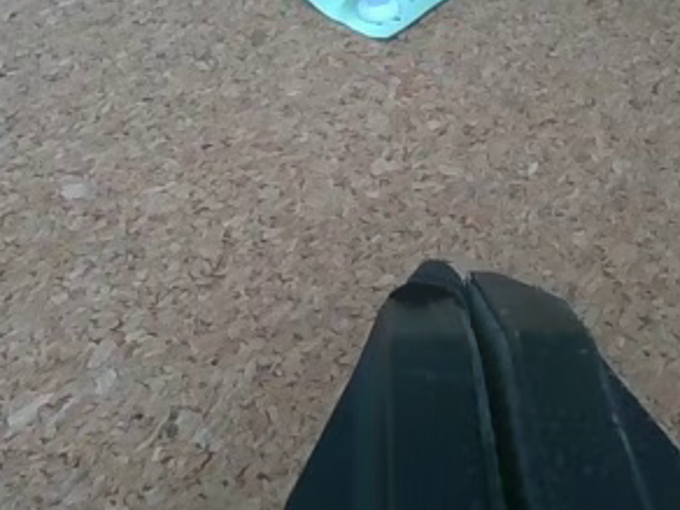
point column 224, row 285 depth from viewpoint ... 12 cm
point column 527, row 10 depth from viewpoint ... 16 cm
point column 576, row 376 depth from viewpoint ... 8 cm
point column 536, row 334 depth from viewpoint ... 8 cm
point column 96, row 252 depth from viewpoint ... 12 cm
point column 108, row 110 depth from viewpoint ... 14 cm
